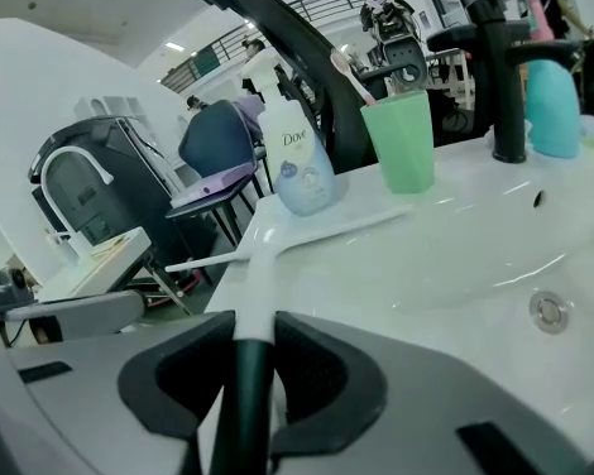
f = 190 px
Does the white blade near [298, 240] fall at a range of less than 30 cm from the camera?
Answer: Yes.
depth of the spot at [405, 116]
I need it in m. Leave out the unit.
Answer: 0.137
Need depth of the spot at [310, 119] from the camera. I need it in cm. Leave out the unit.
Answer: 40.4
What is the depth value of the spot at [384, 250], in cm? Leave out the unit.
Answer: 14.5
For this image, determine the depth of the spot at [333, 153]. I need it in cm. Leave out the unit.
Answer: 34.9
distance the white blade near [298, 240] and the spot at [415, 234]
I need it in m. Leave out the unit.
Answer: 0.100
